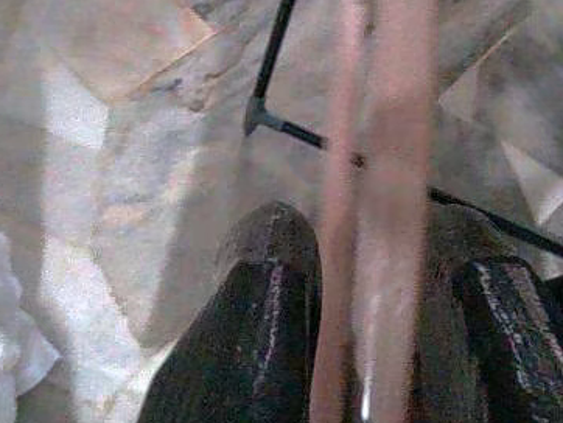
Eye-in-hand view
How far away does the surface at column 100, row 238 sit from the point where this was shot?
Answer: Relative to the camera, the surface at column 100, row 238 sits at a depth of 79.2 cm.
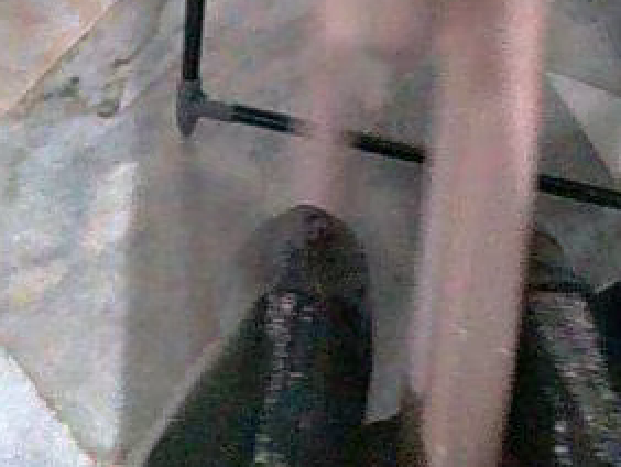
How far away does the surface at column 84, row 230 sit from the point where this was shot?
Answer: Relative to the camera, the surface at column 84, row 230 sits at a depth of 81.4 cm.
